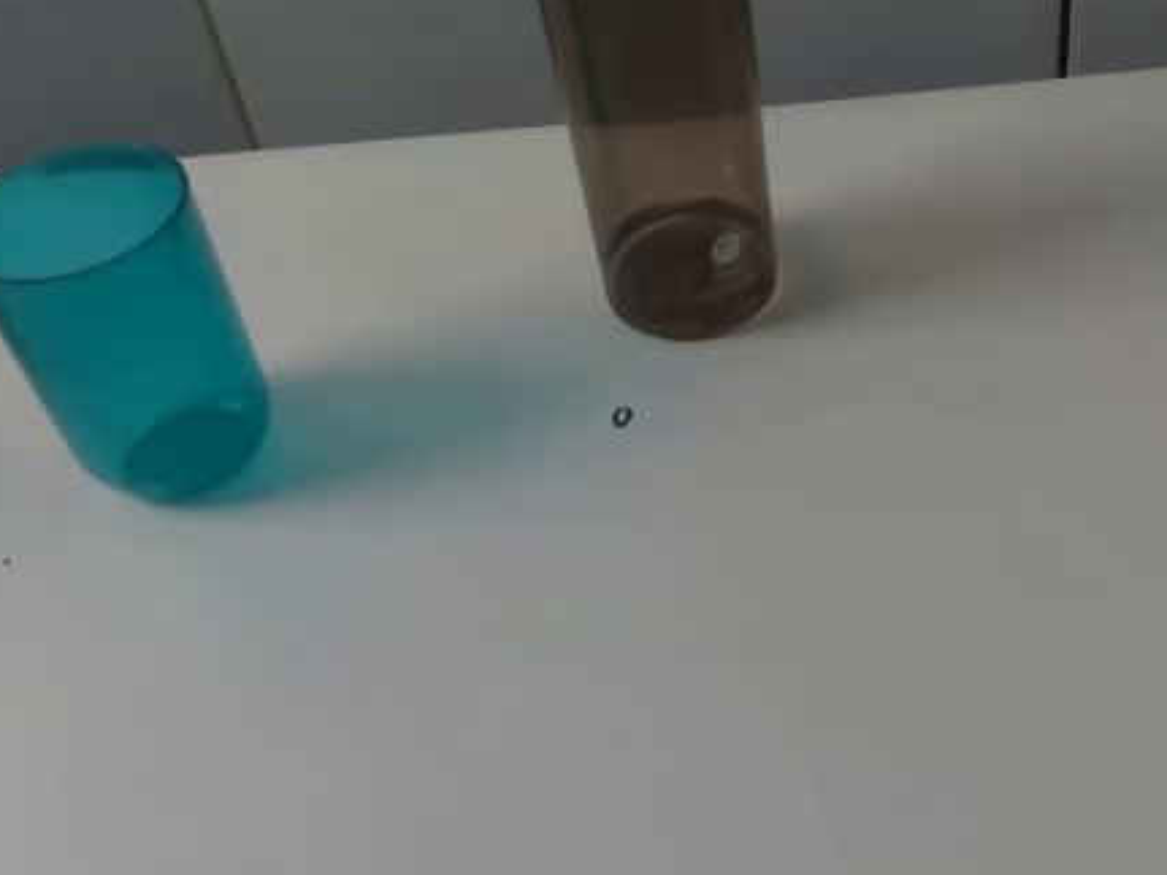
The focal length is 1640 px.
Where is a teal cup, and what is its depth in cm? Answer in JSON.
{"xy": [120, 318], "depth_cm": 40.1}
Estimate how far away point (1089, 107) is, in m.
0.548
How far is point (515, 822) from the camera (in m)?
0.367
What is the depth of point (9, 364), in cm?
48.6
